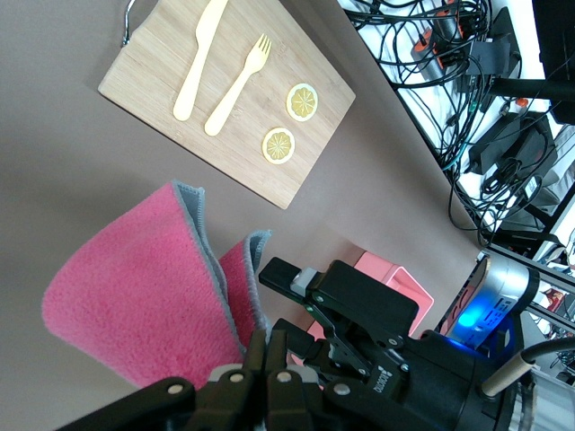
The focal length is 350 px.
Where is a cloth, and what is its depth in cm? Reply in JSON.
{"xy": [135, 304], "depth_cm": 18.1}
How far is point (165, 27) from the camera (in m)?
0.413
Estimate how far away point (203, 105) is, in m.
0.469
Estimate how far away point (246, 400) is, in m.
0.106
